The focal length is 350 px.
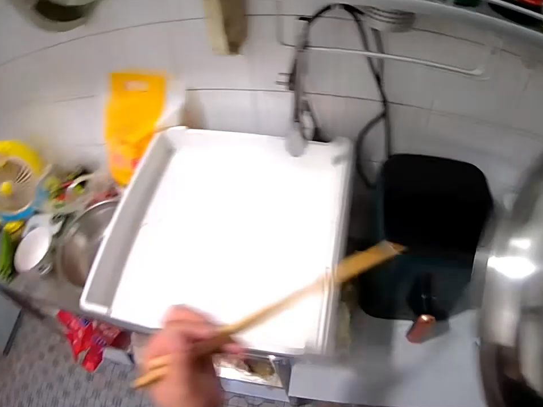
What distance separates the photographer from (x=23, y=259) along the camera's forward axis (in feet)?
2.517

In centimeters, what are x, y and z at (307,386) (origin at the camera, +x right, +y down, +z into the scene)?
(6.0, 35.3, 61.5)

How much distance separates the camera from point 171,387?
0.798ft

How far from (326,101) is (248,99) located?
0.151 m

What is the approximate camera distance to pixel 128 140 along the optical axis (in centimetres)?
72.2

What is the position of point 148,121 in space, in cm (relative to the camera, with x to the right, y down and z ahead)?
(-25.4, -17.0, 67.2)

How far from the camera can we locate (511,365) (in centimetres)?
20.5

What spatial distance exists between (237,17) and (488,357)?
1.771ft

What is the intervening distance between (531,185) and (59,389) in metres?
2.017

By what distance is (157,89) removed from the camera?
0.639 m

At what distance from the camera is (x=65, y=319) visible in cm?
110.9

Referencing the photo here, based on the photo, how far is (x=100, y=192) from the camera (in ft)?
2.566

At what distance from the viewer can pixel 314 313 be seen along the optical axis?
0.436 metres

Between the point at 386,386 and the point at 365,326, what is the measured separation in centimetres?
13.2

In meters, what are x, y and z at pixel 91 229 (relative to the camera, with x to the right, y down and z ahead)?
(-0.444, 0.048, 0.777)

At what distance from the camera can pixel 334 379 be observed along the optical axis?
60.8cm
